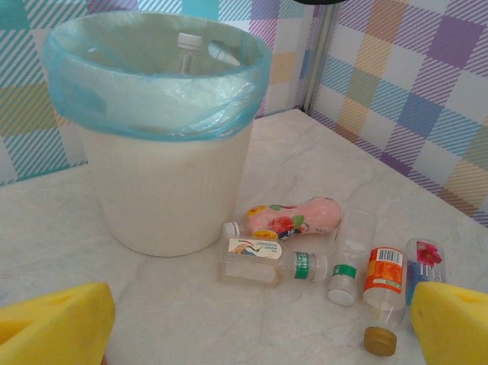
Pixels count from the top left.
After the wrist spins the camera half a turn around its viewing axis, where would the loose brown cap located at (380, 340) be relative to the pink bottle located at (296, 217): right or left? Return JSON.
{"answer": "left"}
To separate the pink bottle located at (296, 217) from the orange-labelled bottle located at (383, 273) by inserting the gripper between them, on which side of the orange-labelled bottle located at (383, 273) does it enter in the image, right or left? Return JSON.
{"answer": "left"}
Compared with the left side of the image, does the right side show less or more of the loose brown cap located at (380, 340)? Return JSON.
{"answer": "more"}
